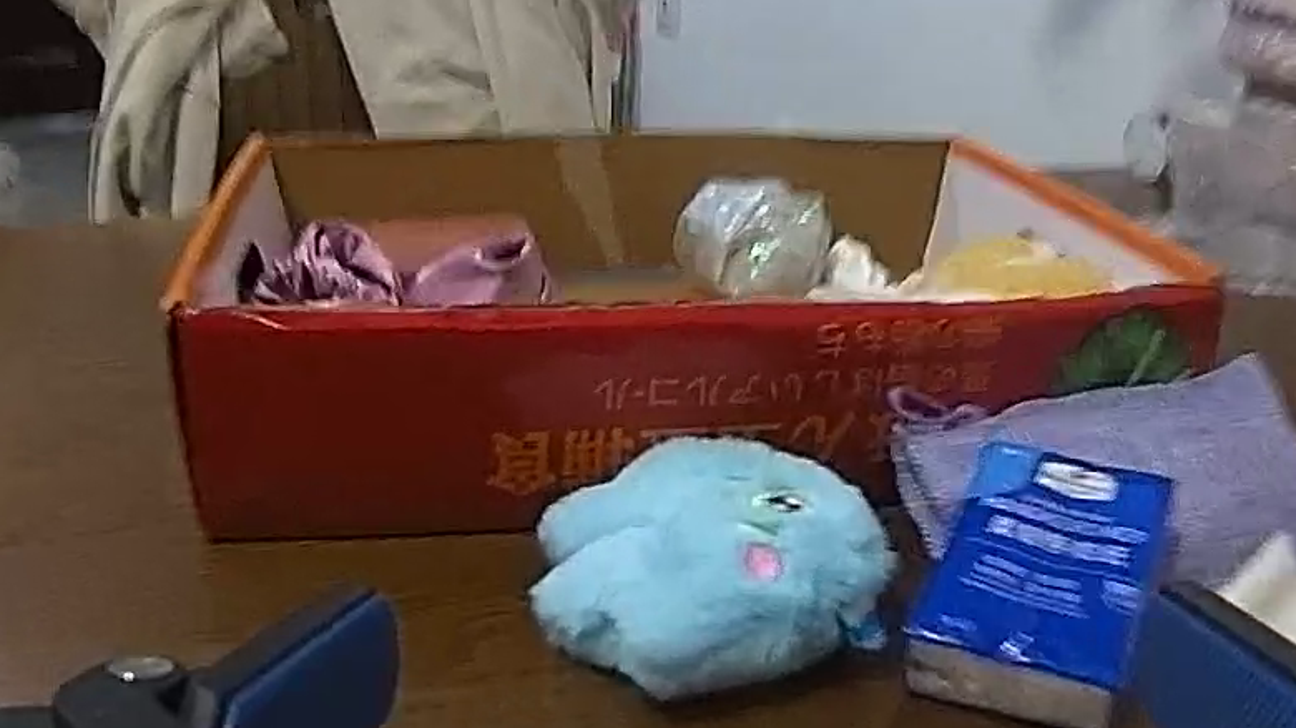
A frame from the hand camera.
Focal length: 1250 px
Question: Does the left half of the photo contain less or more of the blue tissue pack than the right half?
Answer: less

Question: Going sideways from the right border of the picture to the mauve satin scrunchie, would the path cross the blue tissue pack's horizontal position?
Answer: yes

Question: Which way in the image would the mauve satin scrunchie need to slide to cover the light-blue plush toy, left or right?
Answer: right

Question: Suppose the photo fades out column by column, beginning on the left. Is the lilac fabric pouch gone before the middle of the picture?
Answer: no

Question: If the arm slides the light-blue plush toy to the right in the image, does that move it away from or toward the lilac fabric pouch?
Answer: toward

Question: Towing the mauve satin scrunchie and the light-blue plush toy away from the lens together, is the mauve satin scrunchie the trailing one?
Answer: no

